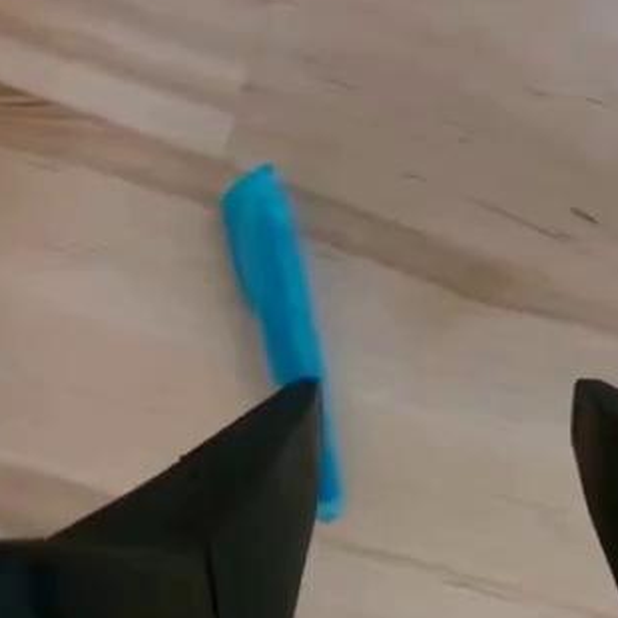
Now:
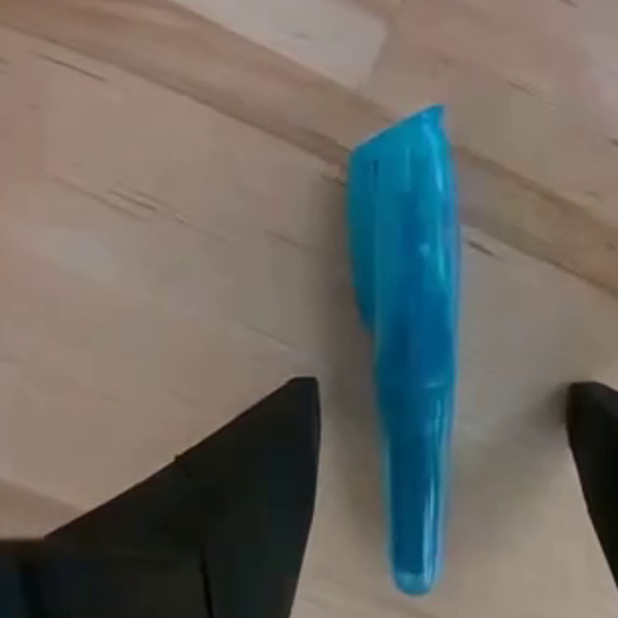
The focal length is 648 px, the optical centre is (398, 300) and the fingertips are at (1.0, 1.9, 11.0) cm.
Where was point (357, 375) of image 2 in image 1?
[254, 351]
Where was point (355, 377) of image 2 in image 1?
[253, 352]
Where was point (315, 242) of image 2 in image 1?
[212, 263]
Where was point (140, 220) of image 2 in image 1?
[88, 259]
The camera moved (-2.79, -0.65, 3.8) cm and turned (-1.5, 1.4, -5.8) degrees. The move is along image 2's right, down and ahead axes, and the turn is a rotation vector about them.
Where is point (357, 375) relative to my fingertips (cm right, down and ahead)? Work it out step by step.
In image 1: (254, 351)
Lens distortion: small
Corrected for the turn = (254, 351) rotated by (1.5, -1.4, 5.8) degrees = (234, 319)
Parallax in x = 234 - 357 = -123 px
Pixels from centre = 234 - 398 = -164 px
Depth = (focal length * move right - pixels from centre * move ahead) / parallax = (648 * (-2.79) - (-164) * 3.8) / (-123) = (-1807.92 - (-623.2)) / (-123) = -1184.72 / (-123) = 9.6 cm
Right of the camera = (x - centre x) * depth / focal length = (357 - 398) * 9.6 / 648 = -0.6 cm
Down from the camera = (y - centre y) * depth / focal length = (375 - 300) * 9.6 / 648 = 1.1 cm
Offset = (right, down, depth) - fingertips = (-0.6, 1.1, 9.6) - (1.0, 1.9, 11.0) = (-1.6, -0.8, -1.4) cm
Would closing now pinch that exact spot? maybe
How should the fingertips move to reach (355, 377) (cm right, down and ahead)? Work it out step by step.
In image 1: (253, 352)
Lens distortion: small
Corrected for the turn = (253, 352) rotated by (1.5, -1.4, 5.8) degrees = (233, 319)
Parallax in x = 233 - 355 = -122 px
Pixels from centre = 233 - 398 = -165 px
Depth = (focal length * move right - pixels from centre * move ahead) / parallax = (648 * (-2.79) - (-165) * 3.8) / (-122) = (-1807.92 - (-627)) / (-122) = -1180.92 / (-122) = 9.7 cm
Right of the camera = (x - centre x) * depth / focal length = (355 - 398) * 9.7 / 648 = -0.6 cm
Down from the camera = (y - centre y) * depth / focal length = (377 - 300) * 9.7 / 648 = 1.2 cm
Offset = (right, down, depth) - fingertips = (-0.6, 1.2, 9.7) - (1.0, 1.9, 11.0) = (-1.6, -0.7, -1.3) cm
Would closing now pinch that exact spot? maybe
